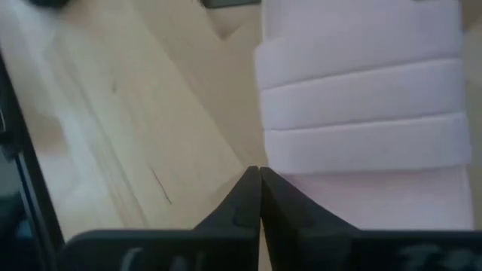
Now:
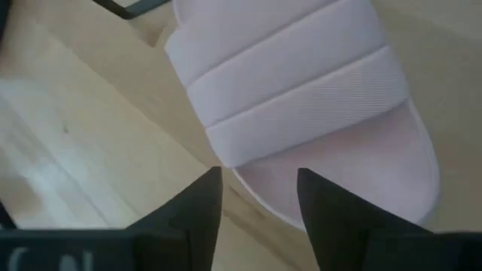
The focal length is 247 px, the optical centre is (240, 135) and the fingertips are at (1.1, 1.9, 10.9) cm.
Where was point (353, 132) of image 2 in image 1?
[397, 175]
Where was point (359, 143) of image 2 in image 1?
[399, 187]
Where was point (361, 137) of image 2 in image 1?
[402, 182]
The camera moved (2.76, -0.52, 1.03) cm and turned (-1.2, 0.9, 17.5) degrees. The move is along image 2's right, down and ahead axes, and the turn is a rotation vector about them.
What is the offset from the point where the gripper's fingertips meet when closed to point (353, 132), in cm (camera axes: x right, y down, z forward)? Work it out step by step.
Same point in image 1: (397, 175)
Lens distortion: small
Without the rotation = (397, 175) rotated by (1.2, -0.9, -17.5) degrees = (395, 122)
Parallax in x = 395 - 353 = 42 px
Pixels from centre = 395 - 240 = 155 px
Depth = (focal length · move right - pixels from centre · move ahead) / parallax = (247 · 2.76 - 155 · 1.03) / 42 = (681.72 - 159.65) / 42 = 522.07 / 42 = 12.4 cm
Right of the camera = (x - centre x) · depth / focal length = (353 - 240) · 12.4 / 247 = 5.7 cm
Down from the camera = (y - centre y) · depth / focal length = (132 - 135) · 12.4 / 247 = -0.2 cm
From the fingertips = (right, down, depth) - fingertips = (5.7, -0.2, 12.4) - (1.1, 1.9, 10.9) = (4.6, -2.1, 1.5) cm
Would closing now pinch that exact spot? no
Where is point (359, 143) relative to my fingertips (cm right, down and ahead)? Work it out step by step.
Same point in image 1: (399, 187)
Lens distortion: small
Without the rotation = (399, 187) rotated by (1.2, -0.9, -17.5) degrees = (401, 132)
Parallax in x = 401 - 359 = 42 px
Pixels from centre = 401 - 240 = 161 px
Depth = (focal length · move right - pixels from centre · move ahead) / parallax = (247 · 2.76 - 161 · 1.03) / 42 = (681.72 - 165.83) / 42 = 515.89 / 42 = 12.3 cm
Right of the camera = (x - centre x) · depth / focal length = (359 - 240) · 12.3 / 247 = 5.9 cm
Down from the camera = (y - centre y) · depth / focal length = (143 - 135) · 12.3 / 247 = 0.4 cm
From the fingertips = (right, down, depth) - fingertips = (5.9, 0.4, 12.3) - (1.1, 1.9, 10.9) = (4.8, -1.5, 1.4) cm
Would closing now pinch that exact spot? no
